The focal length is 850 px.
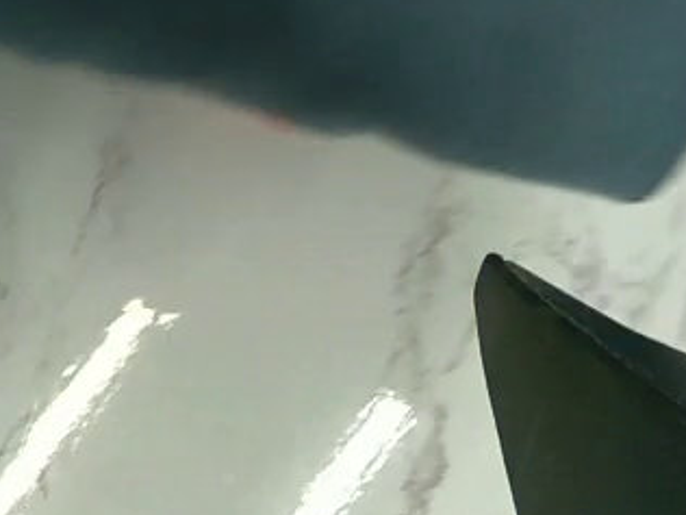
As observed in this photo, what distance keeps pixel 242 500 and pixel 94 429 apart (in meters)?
0.042

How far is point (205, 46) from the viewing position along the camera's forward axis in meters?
0.173

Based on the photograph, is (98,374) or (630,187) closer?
(98,374)

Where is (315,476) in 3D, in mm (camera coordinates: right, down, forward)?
(-7, 54, 215)

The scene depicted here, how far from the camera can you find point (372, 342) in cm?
21.1

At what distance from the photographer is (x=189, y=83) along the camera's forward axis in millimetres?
174

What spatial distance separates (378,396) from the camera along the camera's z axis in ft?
0.711

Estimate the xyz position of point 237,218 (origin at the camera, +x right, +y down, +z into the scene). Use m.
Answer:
(-0.023, -0.009, 0.187)

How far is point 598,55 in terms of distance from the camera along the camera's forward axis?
0.708 ft

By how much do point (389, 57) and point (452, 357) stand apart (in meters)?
0.078

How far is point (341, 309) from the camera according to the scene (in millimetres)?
205

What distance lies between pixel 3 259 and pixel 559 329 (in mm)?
109

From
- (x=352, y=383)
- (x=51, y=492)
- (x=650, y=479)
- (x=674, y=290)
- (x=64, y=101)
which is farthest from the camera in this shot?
(x=674, y=290)

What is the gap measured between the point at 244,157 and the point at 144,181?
2.3cm

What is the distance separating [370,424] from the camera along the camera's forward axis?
8.58 inches

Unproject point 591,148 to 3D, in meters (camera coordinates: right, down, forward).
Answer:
(0.062, -0.028, 0.223)

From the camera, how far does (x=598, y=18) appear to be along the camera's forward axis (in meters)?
0.213

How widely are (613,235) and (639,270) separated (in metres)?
0.015

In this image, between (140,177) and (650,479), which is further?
(140,177)

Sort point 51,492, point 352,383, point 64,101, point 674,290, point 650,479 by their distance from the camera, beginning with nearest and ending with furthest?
1. point 650,479
2. point 64,101
3. point 51,492
4. point 352,383
5. point 674,290

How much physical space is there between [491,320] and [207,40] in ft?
0.264

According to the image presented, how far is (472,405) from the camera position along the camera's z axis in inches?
9.06

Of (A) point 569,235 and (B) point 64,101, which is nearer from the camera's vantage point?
(B) point 64,101
